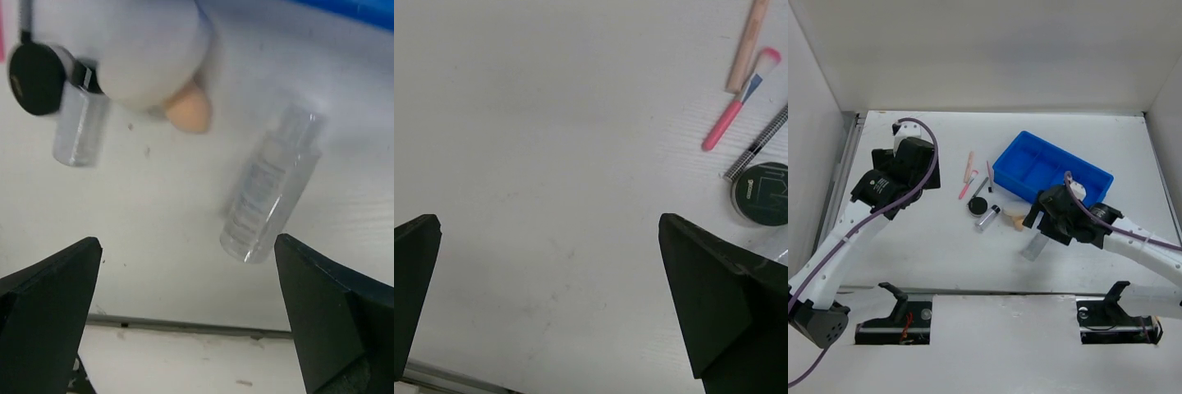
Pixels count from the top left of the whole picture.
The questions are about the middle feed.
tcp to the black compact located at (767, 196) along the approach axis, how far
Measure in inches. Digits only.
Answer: 5.0
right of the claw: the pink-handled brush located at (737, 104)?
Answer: Yes
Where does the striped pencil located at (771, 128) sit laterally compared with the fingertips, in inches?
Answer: right: 8.7
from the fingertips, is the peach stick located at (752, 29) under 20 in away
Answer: Yes
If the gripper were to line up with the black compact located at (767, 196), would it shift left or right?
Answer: right
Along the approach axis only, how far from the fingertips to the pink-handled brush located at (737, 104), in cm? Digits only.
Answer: 21.8
